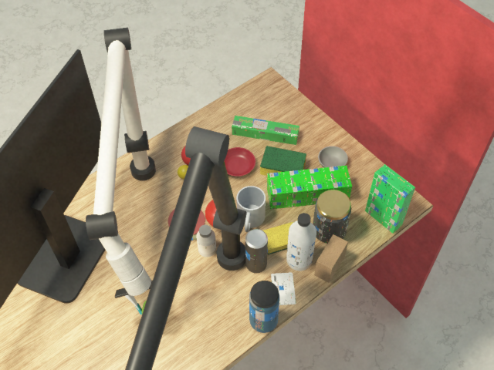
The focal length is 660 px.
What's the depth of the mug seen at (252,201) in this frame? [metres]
1.75 meters
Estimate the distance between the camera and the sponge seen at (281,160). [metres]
1.80 meters
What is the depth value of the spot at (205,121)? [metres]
1.94 meters
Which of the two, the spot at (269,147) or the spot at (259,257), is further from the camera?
the spot at (269,147)
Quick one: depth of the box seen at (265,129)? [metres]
1.87 meters
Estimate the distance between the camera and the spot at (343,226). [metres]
1.64 meters
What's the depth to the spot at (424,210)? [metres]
1.75 meters
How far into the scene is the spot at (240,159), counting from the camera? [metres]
1.85 meters
